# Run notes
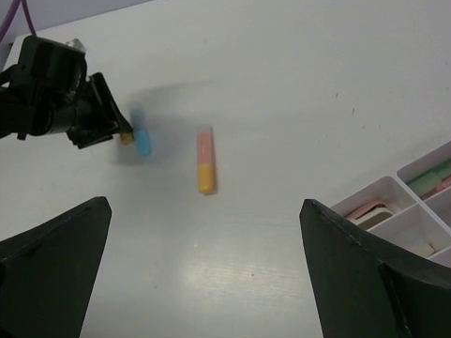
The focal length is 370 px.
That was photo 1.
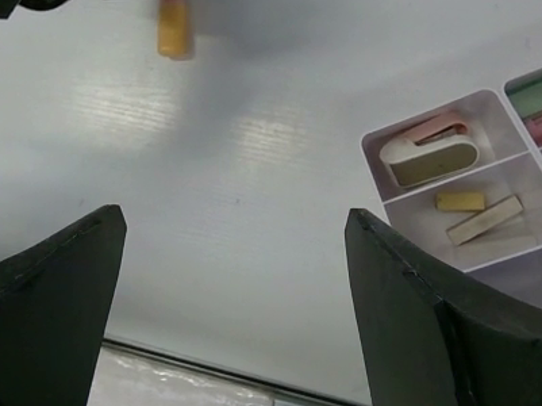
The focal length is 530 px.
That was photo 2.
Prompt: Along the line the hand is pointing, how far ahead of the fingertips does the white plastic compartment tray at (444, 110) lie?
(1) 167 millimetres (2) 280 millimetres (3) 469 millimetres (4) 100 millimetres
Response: 1

